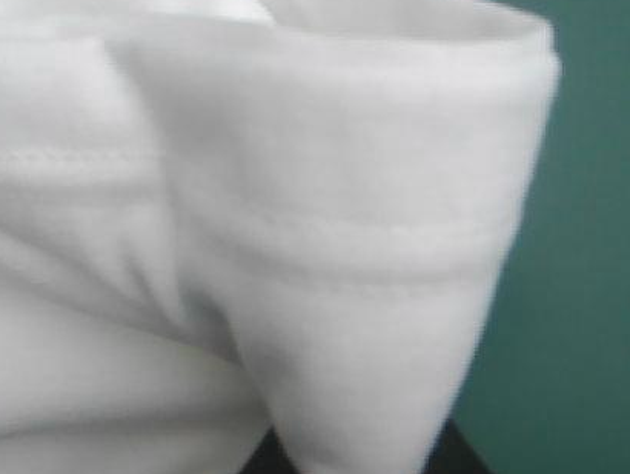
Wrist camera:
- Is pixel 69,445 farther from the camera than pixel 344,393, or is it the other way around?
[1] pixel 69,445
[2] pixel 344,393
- 1
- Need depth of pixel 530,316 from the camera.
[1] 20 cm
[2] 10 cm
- 1
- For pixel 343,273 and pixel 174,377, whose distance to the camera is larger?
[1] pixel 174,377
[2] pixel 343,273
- 1
